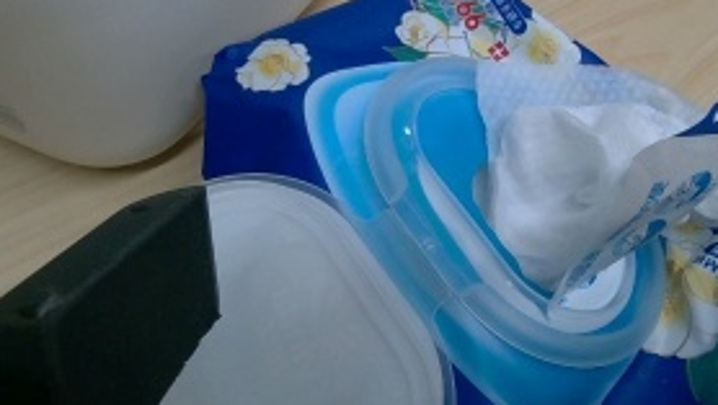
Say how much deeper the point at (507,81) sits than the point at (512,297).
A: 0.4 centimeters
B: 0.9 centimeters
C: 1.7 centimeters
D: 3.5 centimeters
D
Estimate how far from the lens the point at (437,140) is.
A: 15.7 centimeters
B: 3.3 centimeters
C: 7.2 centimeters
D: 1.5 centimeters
A
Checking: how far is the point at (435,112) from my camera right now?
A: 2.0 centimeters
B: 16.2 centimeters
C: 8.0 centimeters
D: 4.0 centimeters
B
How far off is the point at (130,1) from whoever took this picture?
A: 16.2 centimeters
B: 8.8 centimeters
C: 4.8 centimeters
A
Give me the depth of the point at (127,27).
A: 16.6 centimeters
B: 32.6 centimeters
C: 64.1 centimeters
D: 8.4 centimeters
A
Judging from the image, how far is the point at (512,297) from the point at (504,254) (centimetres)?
1.3 centimeters
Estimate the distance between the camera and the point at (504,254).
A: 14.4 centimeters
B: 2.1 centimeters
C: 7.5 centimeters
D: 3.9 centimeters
A
